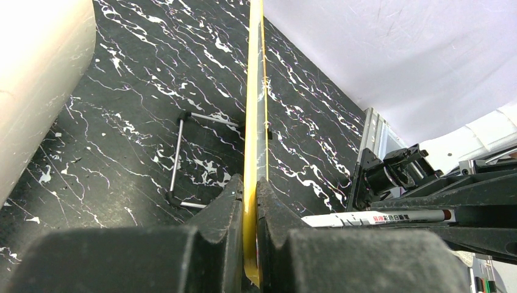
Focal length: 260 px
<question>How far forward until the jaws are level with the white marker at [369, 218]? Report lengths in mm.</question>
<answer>5 millimeters.</answer>
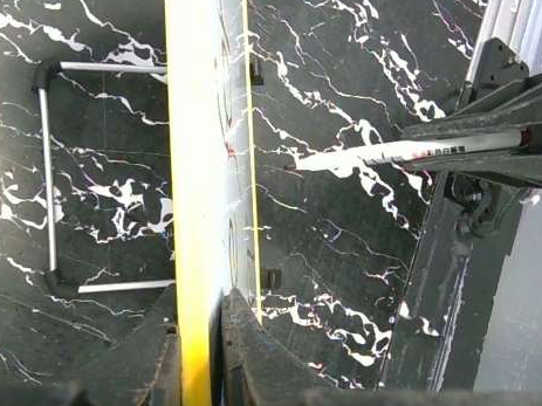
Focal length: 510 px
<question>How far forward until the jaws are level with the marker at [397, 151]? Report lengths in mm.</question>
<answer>114 millimeters.</answer>
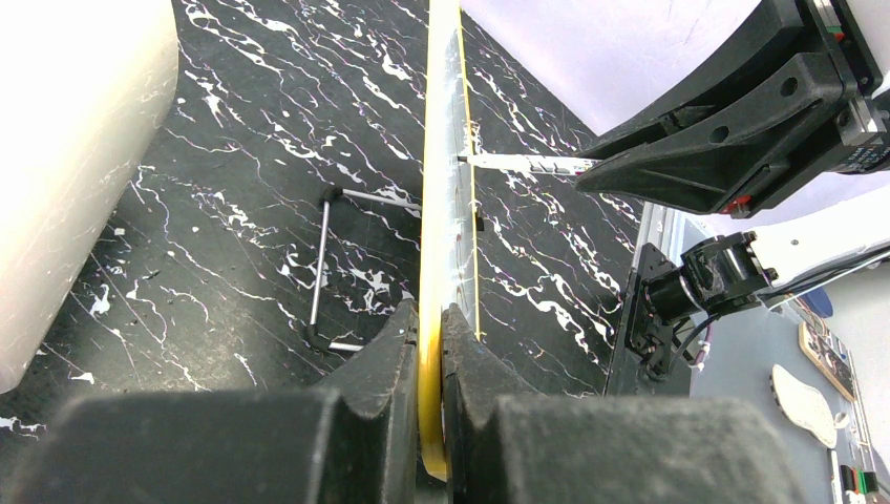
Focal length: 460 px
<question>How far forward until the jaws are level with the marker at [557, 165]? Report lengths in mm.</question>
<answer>132 millimeters.</answer>
